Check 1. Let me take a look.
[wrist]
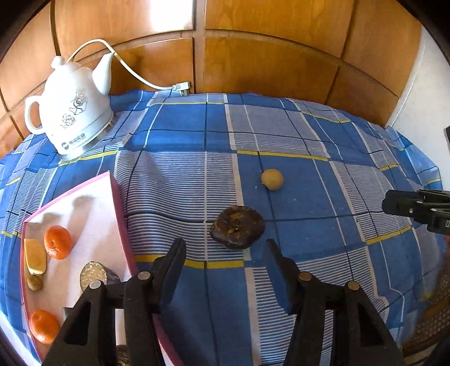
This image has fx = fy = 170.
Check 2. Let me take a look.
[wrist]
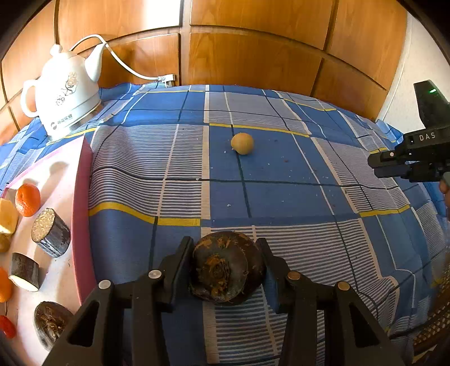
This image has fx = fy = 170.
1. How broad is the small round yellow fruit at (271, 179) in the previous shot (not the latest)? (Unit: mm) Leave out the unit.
29
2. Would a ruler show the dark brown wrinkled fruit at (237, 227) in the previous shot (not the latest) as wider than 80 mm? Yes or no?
No
